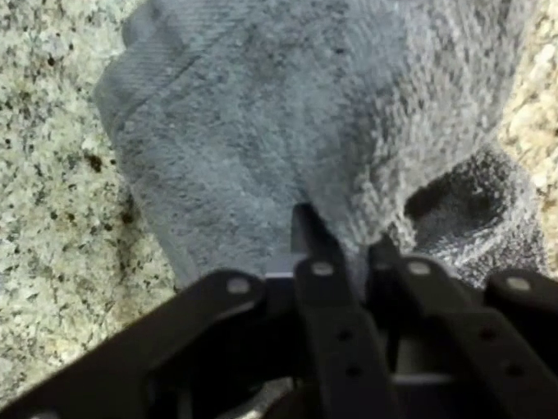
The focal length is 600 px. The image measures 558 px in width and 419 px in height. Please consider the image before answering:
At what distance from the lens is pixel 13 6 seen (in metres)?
0.34

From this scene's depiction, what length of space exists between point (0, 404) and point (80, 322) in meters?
0.07

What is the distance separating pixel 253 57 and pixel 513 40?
0.208ft

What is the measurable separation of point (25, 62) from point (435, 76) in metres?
0.29

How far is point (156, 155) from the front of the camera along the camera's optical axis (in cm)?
17.0

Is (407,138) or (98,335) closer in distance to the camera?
(407,138)

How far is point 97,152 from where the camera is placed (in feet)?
1.22

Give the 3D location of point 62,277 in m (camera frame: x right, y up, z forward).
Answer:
(-0.148, -0.046, 0.404)

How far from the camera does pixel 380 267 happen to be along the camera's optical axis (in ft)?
0.45

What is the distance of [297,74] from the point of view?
0.15 metres

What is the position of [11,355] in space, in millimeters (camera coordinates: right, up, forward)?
(-188, -102, 412)

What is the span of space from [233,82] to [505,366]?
10.0 centimetres

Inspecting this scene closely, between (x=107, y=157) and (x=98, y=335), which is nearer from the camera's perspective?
(x=107, y=157)

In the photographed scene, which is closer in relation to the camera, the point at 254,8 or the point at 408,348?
the point at 408,348

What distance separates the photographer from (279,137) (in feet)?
0.52

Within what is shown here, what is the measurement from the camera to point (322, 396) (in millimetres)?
85

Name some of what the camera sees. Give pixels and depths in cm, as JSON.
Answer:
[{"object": "fuzzy grey towel", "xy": [268, 105], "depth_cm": 15.9}]

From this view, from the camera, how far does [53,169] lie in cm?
37.7
